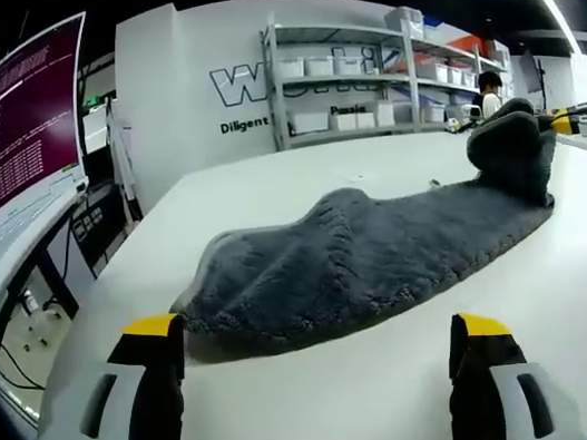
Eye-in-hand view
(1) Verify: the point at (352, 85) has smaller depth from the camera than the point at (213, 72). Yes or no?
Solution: no
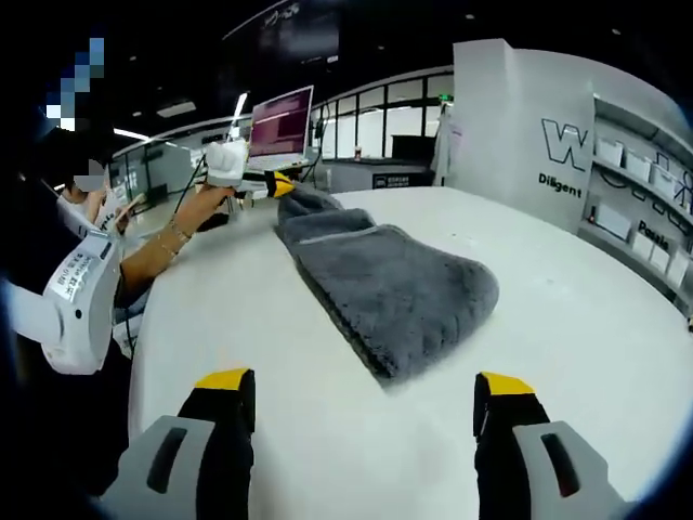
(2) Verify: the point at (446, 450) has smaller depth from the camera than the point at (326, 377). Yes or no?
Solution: yes
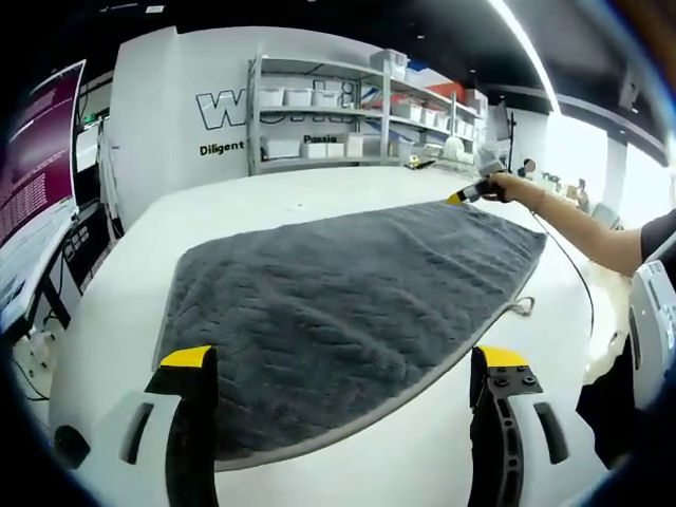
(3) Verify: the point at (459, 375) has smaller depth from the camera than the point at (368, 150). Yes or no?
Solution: yes
